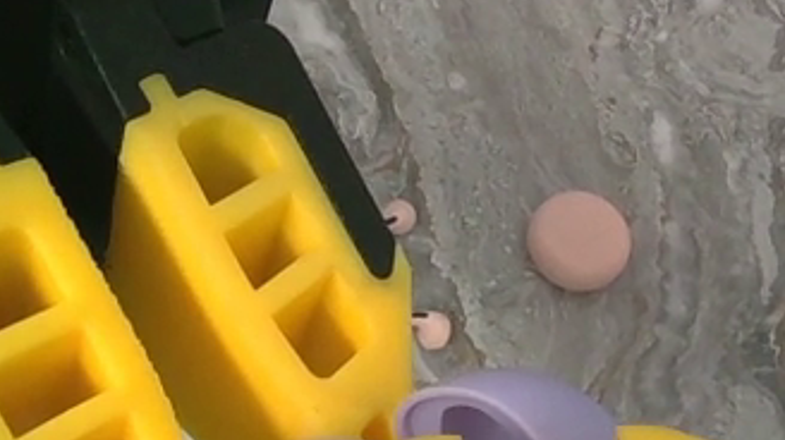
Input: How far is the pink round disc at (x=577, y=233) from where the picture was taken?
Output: I'd estimate 44.2 centimeters.
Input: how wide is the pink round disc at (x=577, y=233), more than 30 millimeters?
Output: yes
